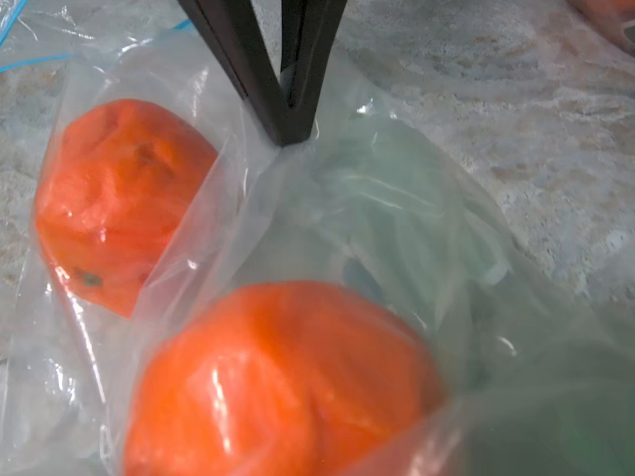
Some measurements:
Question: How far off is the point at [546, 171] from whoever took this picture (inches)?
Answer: 7.8

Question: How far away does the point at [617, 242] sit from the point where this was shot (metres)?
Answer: 0.177

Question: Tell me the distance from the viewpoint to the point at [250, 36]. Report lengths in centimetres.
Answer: 13.4

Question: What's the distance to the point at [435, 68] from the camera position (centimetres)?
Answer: 23.9

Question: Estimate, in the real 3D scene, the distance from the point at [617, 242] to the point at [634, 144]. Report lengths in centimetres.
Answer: 5.8

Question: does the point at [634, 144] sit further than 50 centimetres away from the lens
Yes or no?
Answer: no

